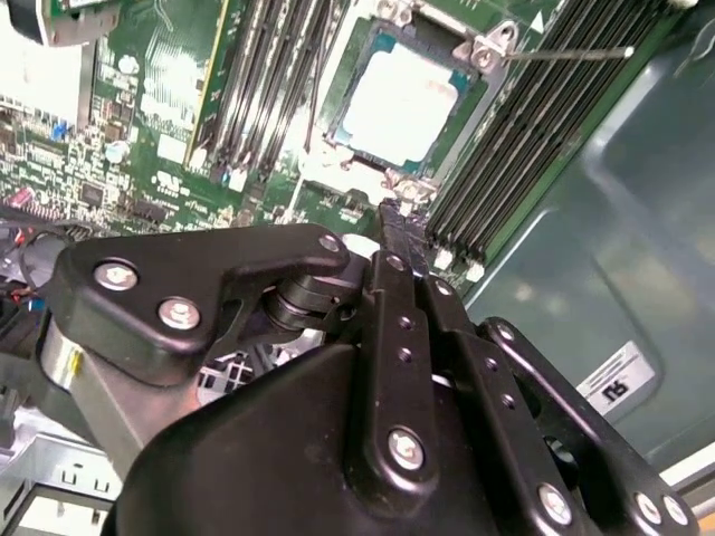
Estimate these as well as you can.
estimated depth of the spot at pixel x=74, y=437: 24.1 centimeters.
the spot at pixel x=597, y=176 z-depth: 20.3 centimeters.
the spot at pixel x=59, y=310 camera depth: 6.9 centimeters.
